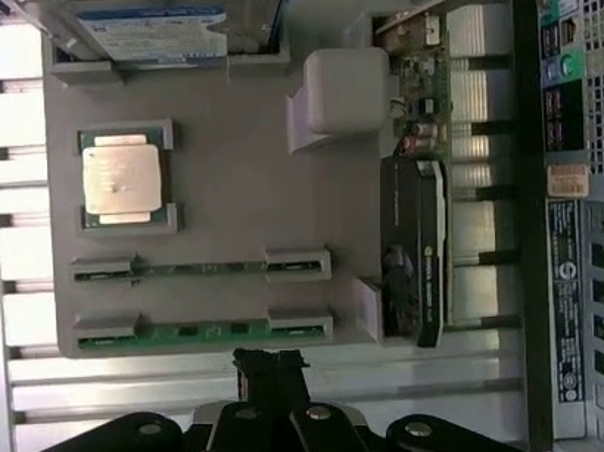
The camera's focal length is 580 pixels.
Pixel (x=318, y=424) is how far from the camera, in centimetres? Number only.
10.6
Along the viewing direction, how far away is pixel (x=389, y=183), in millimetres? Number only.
310
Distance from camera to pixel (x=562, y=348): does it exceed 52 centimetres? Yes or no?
No.
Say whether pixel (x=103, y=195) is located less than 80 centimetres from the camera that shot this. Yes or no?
Yes.
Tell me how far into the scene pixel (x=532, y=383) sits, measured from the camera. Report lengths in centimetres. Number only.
36.2
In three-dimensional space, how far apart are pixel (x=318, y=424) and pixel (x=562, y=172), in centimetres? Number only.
27.3
